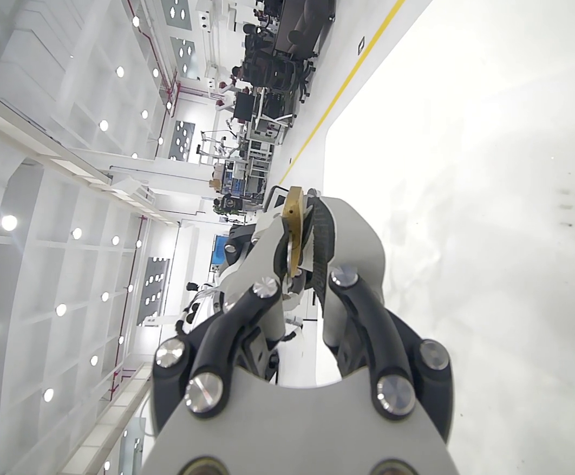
what is distance between the spot at <26, 349> and the lock at <293, 225>
A. 2.91 metres
B. 4.90 metres
C. 1.73 metres
D. 8.25 metres
B

Is it the case that the spot at <52, 91> lies farther from the camera than the lock at <293, 225>?
A. No
B. Yes
B

Please determine whether the spot at <87, 23> is closer to the camera than the spot at <347, 225>.
A. Yes
B. No
B

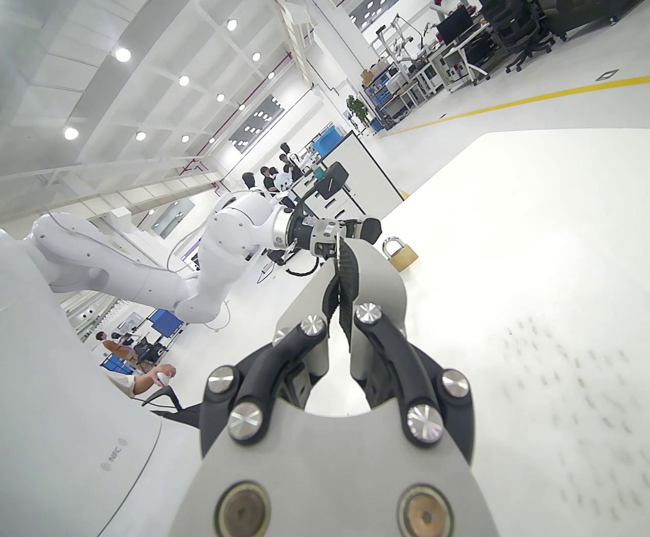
what is distance between the padlock at <401, 254> and the spot at <561, 267>
A. 0.11 metres
B. 0.06 metres
C. 0.44 metres
D. 0.22 metres
D

Is it the case that the spot at <71, 353> lies farther from the camera than the spot at <131, 490>?
A. No
B. Yes
B

